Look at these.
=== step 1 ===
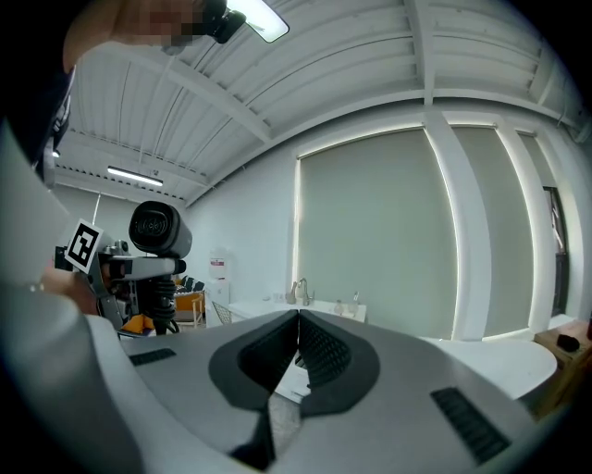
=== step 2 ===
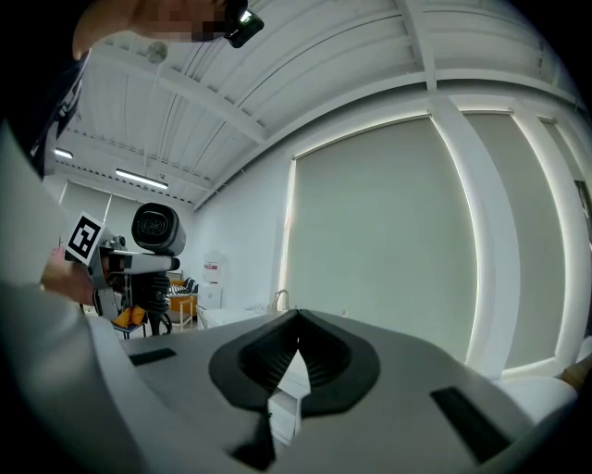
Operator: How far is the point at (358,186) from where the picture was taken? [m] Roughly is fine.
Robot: 1.1m.
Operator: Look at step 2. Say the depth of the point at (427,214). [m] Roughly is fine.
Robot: The depth is 0.8m.
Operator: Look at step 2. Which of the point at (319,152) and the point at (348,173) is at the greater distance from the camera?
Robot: Farther: the point at (319,152)
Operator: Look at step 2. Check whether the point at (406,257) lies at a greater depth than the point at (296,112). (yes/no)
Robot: no
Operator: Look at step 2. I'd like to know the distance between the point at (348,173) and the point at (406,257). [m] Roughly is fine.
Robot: Around 0.9m.
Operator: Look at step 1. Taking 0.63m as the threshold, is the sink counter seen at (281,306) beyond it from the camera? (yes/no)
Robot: yes
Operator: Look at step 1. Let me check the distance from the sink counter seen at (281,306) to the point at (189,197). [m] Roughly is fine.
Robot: Approximately 4.0m.
